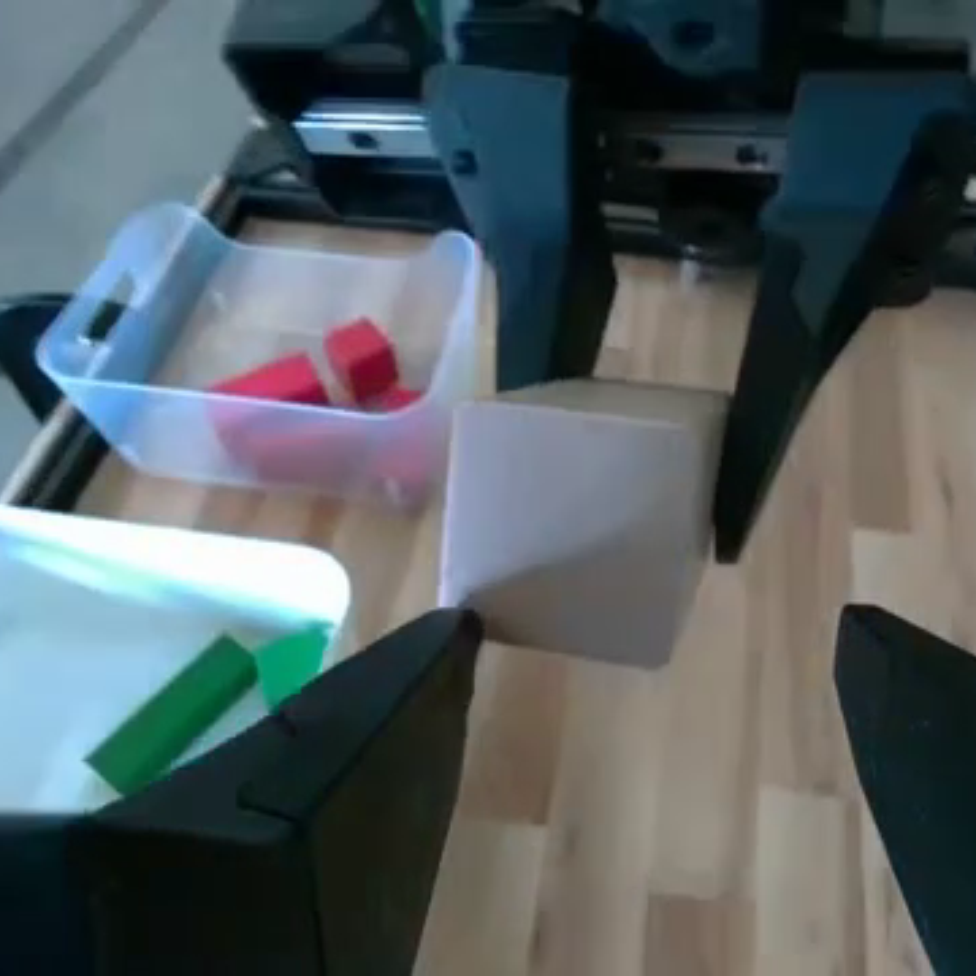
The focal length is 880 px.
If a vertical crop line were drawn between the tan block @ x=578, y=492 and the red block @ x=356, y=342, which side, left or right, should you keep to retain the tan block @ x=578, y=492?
right
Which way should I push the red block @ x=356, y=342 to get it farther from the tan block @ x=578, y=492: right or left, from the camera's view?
left
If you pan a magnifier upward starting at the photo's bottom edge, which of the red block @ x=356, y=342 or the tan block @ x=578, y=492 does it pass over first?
the tan block
